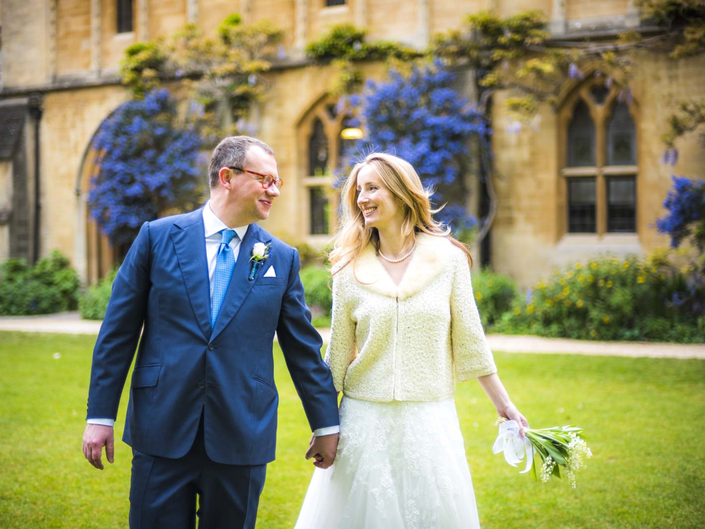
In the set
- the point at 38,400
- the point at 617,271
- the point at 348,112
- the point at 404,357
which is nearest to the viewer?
the point at 404,357

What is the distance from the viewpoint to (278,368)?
853 centimetres

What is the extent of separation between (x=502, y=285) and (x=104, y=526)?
8956mm

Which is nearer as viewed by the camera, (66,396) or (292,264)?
(292,264)

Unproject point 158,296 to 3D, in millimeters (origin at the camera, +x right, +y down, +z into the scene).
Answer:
(-737, 123, 2562)

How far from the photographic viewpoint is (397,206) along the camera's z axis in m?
2.93

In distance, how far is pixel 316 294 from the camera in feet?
40.0

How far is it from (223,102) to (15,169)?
19.3 feet

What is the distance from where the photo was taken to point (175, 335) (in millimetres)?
2532

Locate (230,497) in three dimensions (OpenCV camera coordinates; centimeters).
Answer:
(-46, 88, 255)

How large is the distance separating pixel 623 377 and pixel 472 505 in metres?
5.54

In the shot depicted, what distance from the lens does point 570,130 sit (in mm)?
12452

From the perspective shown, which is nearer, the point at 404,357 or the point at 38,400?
the point at 404,357

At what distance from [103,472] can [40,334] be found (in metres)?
7.04

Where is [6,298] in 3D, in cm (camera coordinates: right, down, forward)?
(-743, 73, 1442)

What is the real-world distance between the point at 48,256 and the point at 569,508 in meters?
15.1

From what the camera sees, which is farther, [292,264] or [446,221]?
[446,221]

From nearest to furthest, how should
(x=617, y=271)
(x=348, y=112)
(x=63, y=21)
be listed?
(x=617, y=271) < (x=348, y=112) < (x=63, y=21)

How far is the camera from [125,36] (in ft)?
52.0

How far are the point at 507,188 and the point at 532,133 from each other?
1082 millimetres

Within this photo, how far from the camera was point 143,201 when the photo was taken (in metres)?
14.5

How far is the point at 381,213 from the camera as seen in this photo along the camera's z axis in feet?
9.44

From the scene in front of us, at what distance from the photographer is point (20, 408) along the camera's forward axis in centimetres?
639
